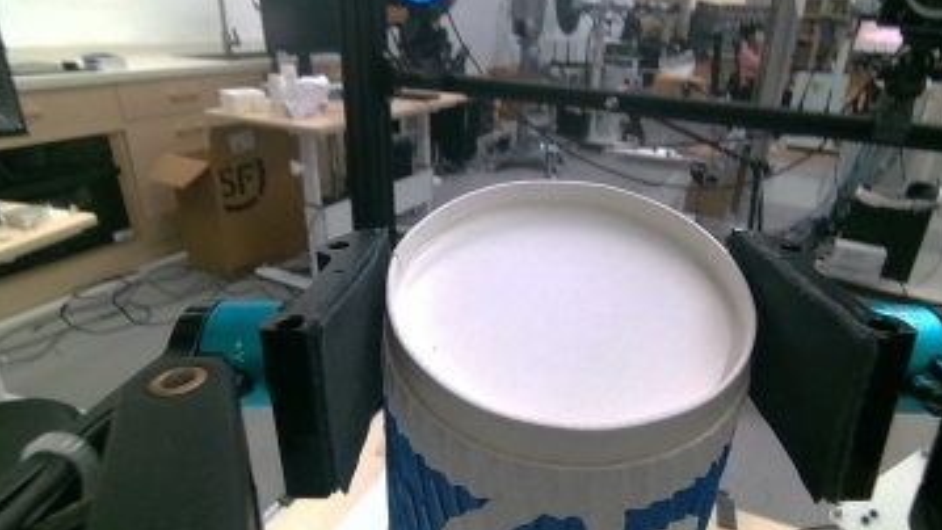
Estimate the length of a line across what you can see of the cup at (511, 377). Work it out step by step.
Physical size ~ 5.3 cm
Edge pixels: (384, 377), (746, 377)
Size in pixels = 746 - 384 = 362 px
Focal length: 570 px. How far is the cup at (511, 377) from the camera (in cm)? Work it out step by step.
Distance = focal length * physical size / size in pixels = 570 * 5.3 / 362 = 8.3 cm
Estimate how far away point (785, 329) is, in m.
0.086
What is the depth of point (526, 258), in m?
0.102
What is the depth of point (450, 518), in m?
0.081
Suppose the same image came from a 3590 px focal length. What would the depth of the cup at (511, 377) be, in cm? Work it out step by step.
Distance = focal length * physical size / size in pixels = 3590 * 5.3 / 362 = 52.6 cm
